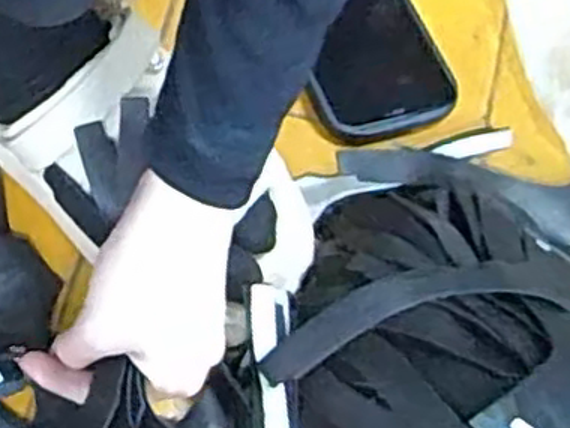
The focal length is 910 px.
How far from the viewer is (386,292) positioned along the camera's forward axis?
44.0cm

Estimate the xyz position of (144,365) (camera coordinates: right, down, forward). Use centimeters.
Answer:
(-5.9, 6.4, 38.0)

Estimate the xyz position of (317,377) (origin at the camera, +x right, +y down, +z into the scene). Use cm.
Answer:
(1.2, 7.4, 42.6)

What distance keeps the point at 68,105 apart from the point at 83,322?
0.344ft

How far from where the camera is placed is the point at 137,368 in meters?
0.381

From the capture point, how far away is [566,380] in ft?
1.308

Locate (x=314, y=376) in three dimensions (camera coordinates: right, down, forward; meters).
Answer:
(0.011, 0.074, 0.428)

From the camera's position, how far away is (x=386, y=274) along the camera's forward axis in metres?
0.449

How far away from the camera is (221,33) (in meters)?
0.339

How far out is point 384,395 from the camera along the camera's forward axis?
0.411 m

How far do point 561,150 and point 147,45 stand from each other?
0.259 metres

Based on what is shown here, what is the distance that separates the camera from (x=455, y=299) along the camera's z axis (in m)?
0.435

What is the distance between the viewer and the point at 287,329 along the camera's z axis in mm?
441

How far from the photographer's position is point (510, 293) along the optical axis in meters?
0.444

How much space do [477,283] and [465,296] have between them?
0.039ft
